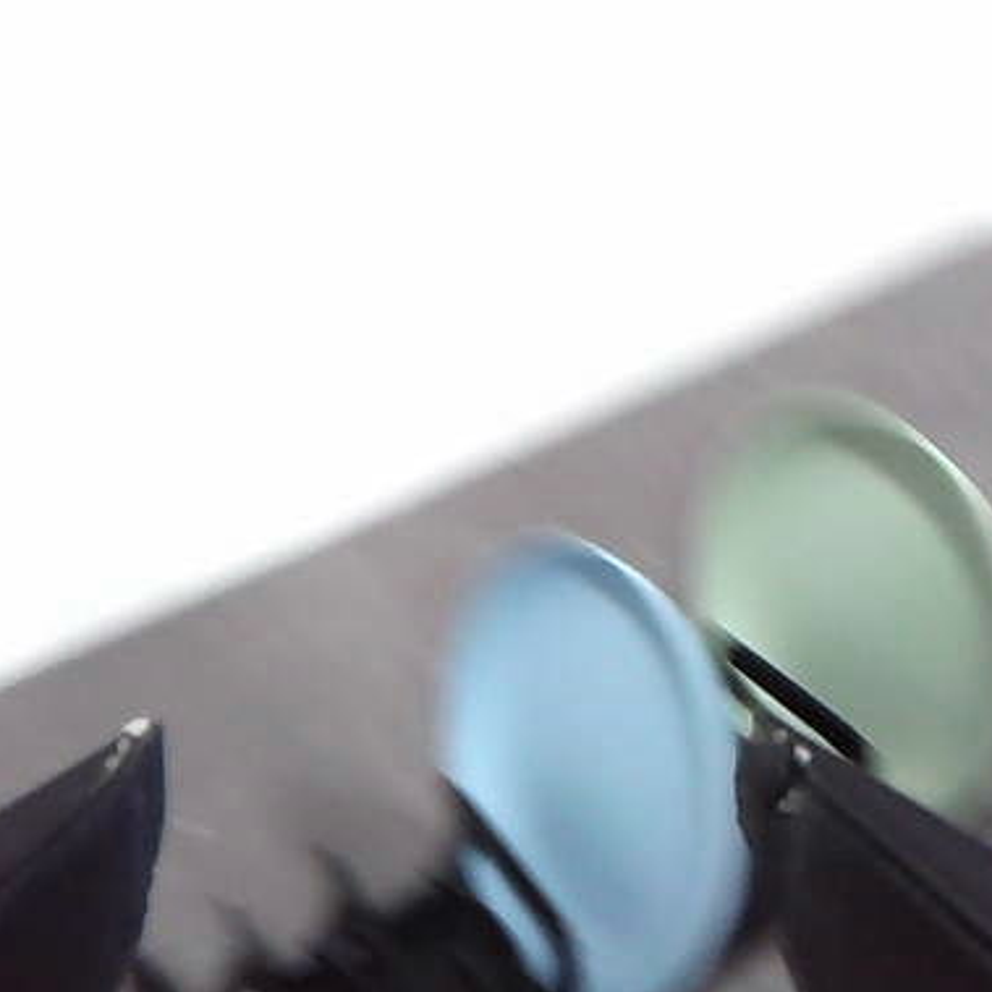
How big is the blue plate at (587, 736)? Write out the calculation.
Real size ≈ 20.2 cm
Opposite edges: (493, 566), (718, 959)
Apparent size = sqrt((718 - 493)^2 + (959 - 566)^2) = 453 px
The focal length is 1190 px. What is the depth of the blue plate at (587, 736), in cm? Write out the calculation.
Distance = focal length * real size / apparent size = 1190 * 20.2 / 453 = 53.1 cm
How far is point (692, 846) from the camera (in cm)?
48.7
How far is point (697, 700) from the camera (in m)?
0.484
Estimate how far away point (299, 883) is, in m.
0.637
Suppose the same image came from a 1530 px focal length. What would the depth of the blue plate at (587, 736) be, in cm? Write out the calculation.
Distance = focal length * real size / apparent size = 1530 * 20.2 / 453 = 68.2 cm
